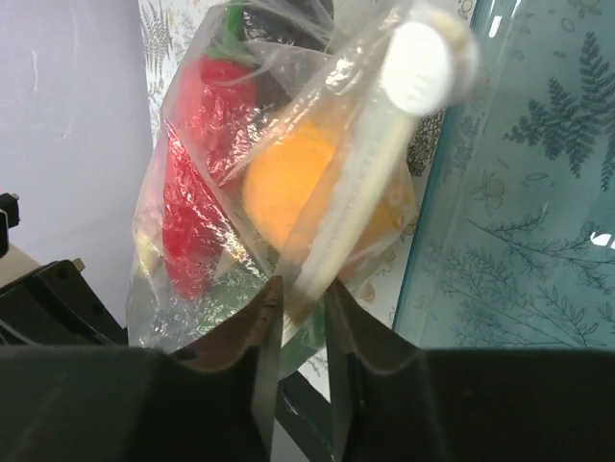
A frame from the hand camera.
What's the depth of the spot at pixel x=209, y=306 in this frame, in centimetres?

About 17.8 cm from the camera.

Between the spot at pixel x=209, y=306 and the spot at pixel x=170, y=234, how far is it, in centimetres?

My estimate is 3.9 cm.

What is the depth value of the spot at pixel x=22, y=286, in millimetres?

I'd estimate 235 mm.

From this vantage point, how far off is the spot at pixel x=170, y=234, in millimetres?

About 180 mm.

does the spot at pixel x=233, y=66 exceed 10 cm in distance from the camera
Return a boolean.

True

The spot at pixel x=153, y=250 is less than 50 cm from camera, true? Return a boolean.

True

